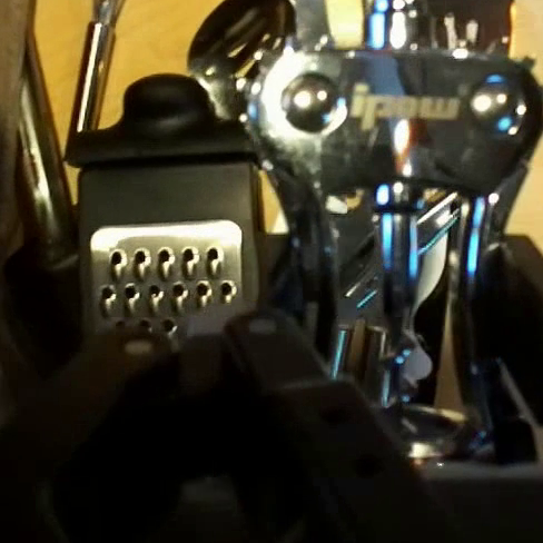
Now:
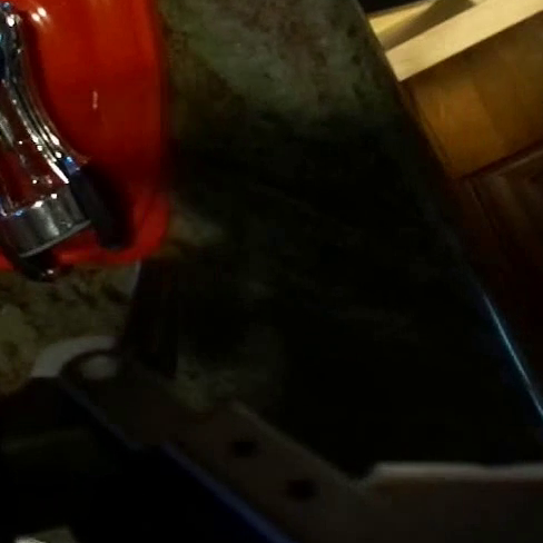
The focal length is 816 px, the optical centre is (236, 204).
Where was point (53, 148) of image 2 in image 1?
out of view
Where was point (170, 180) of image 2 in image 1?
out of view
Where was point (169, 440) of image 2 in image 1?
on the gripper
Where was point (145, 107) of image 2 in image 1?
out of view
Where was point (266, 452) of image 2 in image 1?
on the gripper
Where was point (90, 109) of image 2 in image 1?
out of view
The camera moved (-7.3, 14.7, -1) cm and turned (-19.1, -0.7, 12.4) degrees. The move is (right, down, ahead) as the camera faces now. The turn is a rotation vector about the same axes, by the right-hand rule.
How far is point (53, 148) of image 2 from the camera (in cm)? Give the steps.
Same point in image 1: out of view, so can't triangulate
Estimated depth ≈ 31.7 cm
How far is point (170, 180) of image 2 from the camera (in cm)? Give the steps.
Same point in image 1: out of view, so can't triangulate
Estimated depth ≈ 34.2 cm
